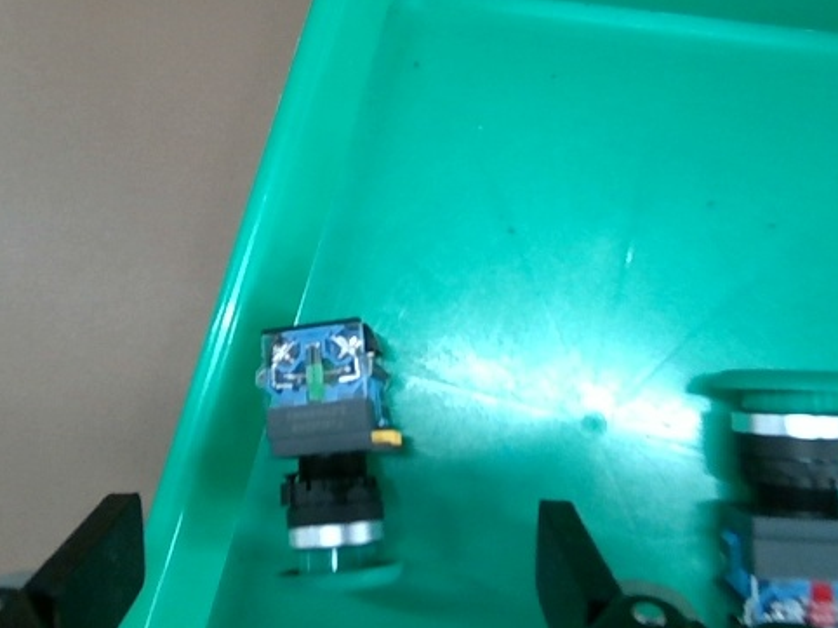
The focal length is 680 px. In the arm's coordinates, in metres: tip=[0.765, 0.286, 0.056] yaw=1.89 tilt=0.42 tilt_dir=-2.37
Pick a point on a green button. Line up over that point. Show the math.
Green button: pixel (324, 434)
Where the gripper would land: (376, 504)
Error right in the image ≈ -0.013 m
Error up in the image ≈ 0.021 m
Image right, in the arm's axes = (cos(yaw), sin(yaw)) = (cos(1.89), sin(1.89)) = (-0.314, 0.949)
Image up, in the arm's axes = (-sin(yaw), cos(yaw)) = (-0.949, -0.314)
Move = error right × image right + error up × image up = -0.013 × (-0.314, 0.949) + 0.021 × (-0.949, -0.314) = (-0.016, -0.019) m
Target = tip + move = (0.765, 0.286) + (-0.016, -0.019) = (0.749, 0.267) m
Length of the move = √((-0.016)² + (-0.019)²) = 0.025 m
Lined up before moving (within 0.02 m)? 0.025 ≥ 0.02, so no
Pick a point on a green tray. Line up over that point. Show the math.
Green tray: pixel (287, 197)
Where the gripper would land: (376, 504)
Error right in the image ≈ -0.030 m
Error up in the image ≈ 0.100 m
Image right, in the arm's axes = (cos(yaw), sin(yaw)) = (cos(1.89), sin(1.89)) = (-0.314, 0.949)
Image up, in the arm's axes = (-sin(yaw), cos(yaw)) = (-0.949, -0.314)
Move = error right × image right + error up × image up = -0.030 × (-0.314, 0.949) + 0.100 × (-0.949, -0.314) = (-0.085, -0.060) m
Target = tip + move = (0.765, 0.286) + (-0.085, -0.060) = (0.680, 0.226) m
Length of the move = √((-0.085)² + (-0.060)²) = 0.104 m
Lined up before moving (within 0.02 m)? 0.104 ≥ 0.02, so no
